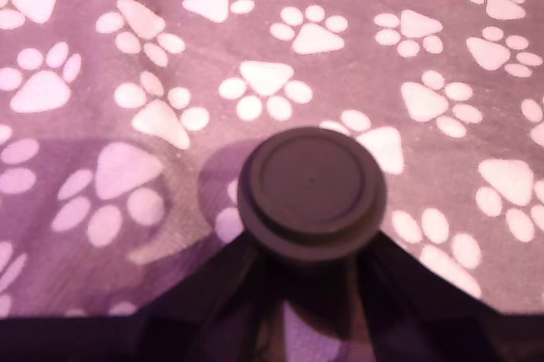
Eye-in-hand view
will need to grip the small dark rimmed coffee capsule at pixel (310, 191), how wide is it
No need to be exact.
3 centimeters

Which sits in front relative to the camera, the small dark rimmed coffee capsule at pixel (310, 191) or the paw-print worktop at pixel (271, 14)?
The small dark rimmed coffee capsule

